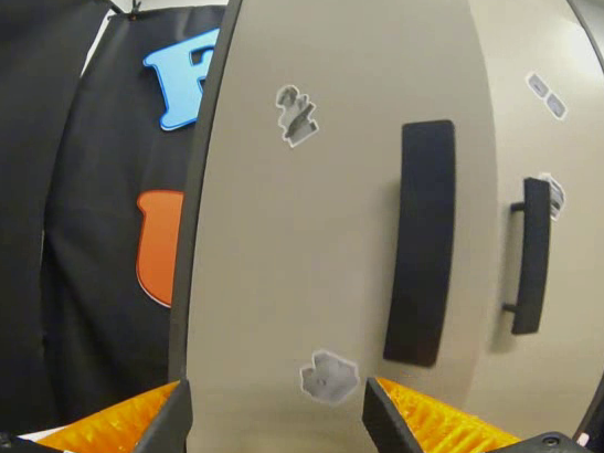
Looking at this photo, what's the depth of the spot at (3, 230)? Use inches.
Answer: 22.2 inches
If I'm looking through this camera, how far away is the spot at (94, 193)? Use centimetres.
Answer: 75.4 centimetres
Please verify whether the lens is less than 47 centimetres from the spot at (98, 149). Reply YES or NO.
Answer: NO
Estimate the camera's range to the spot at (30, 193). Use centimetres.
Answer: 63.9 centimetres
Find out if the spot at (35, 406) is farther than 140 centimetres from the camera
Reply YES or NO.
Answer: NO
